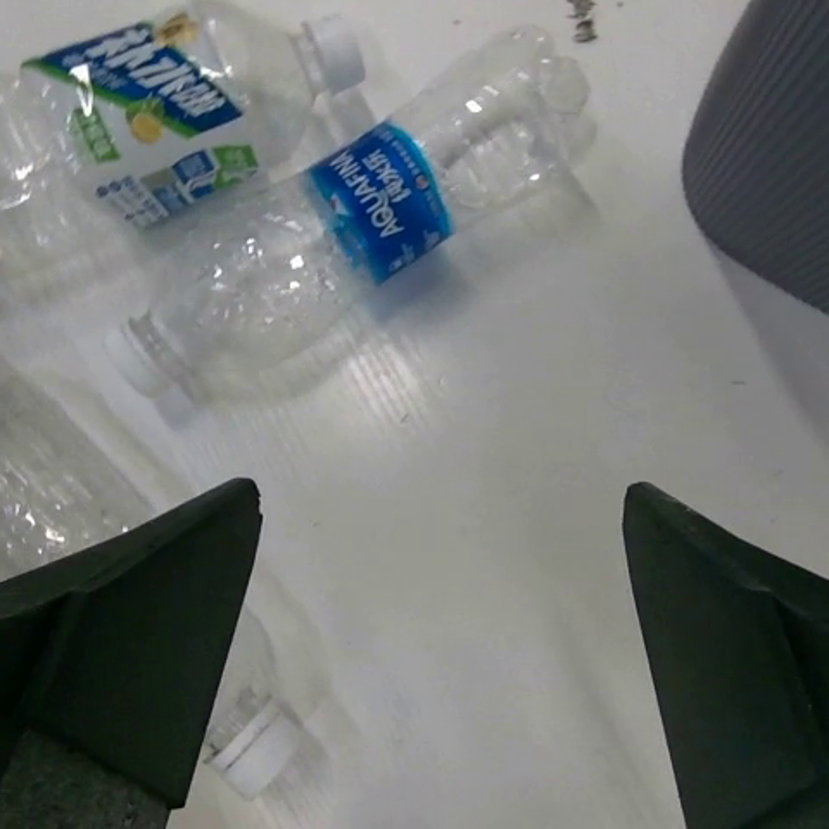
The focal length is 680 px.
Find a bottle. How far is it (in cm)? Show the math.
Position in the image: (259, 280)
Endpoints: (119, 370), (582, 78)
Size in the image = √((582 − 119)² + (370 − 78)²) = 547 px
Real size ≈ 22.2 cm
Depth = focal length × real size ÷ size in the image = 680 × 22.2 ÷ 547 = 27.6 cm
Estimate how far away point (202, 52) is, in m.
0.27
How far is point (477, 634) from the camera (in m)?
0.30
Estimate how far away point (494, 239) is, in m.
0.33
